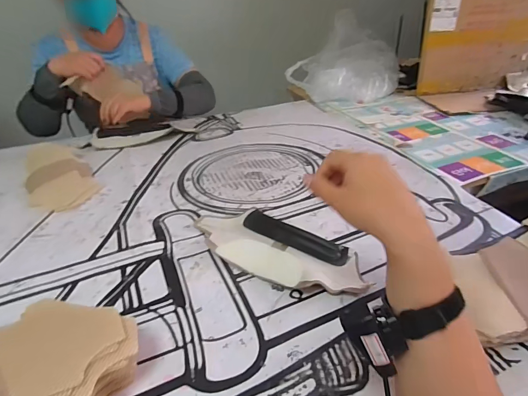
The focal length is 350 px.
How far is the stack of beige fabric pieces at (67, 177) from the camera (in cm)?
88.5
